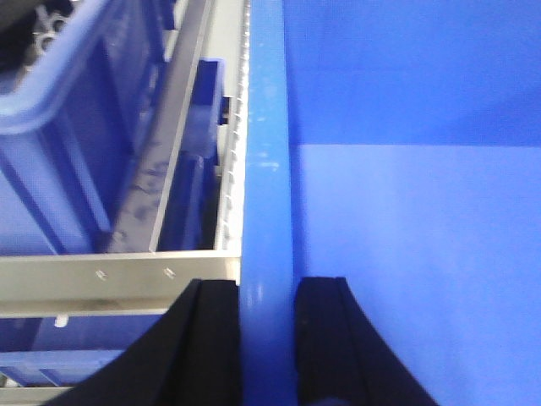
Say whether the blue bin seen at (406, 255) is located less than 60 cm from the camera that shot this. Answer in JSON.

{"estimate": true}

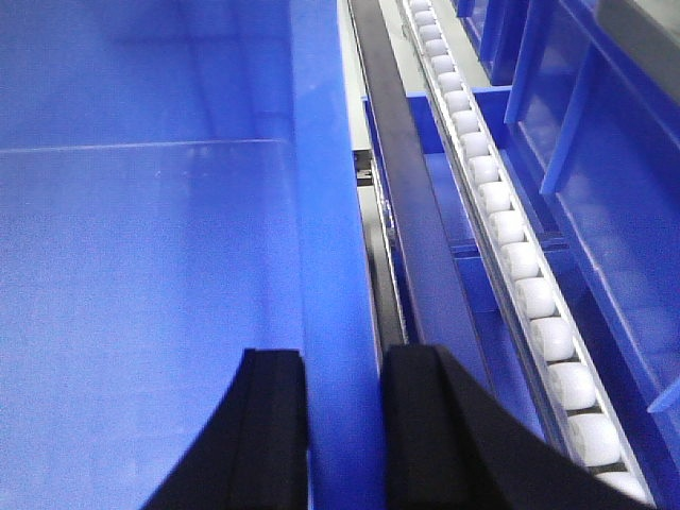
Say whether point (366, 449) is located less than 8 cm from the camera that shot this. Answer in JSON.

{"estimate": false}

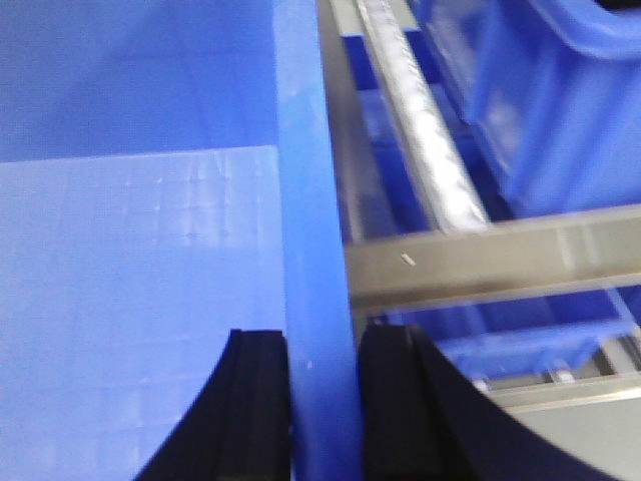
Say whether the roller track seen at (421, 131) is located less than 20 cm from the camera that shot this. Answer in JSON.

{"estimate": false}

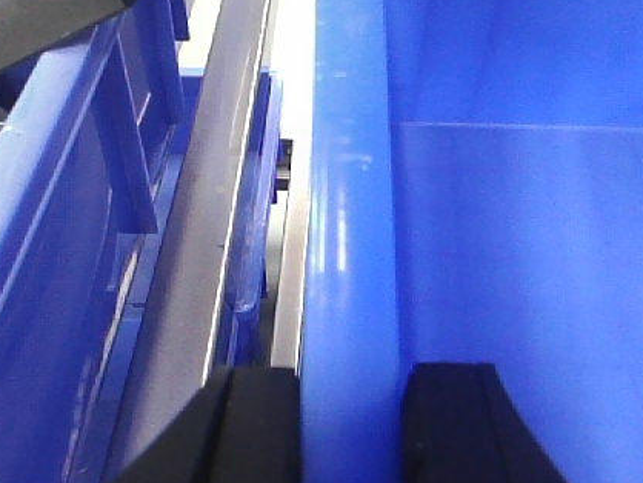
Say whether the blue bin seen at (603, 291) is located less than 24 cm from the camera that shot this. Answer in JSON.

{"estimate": false}

